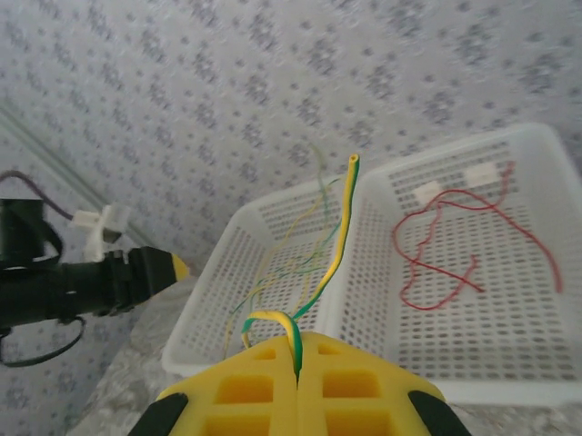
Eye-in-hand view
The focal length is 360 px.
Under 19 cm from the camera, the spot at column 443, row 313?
No

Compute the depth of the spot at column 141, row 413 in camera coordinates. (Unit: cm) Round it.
60

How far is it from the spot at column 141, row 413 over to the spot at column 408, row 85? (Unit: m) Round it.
0.67

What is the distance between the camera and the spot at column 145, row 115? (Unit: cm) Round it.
64

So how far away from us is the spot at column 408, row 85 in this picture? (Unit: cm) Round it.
47

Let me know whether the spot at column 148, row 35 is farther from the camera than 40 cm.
Yes

